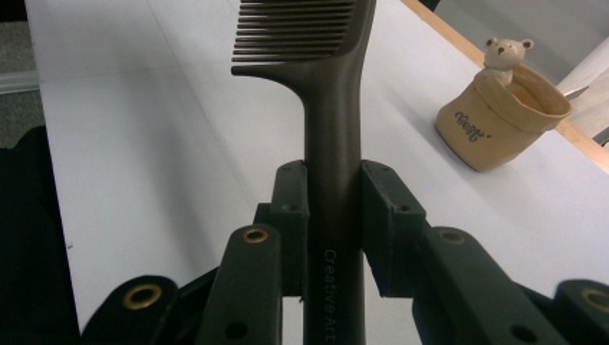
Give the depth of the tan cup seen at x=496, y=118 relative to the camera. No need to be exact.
approx. 26 centimeters
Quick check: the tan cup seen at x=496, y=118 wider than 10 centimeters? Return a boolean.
false
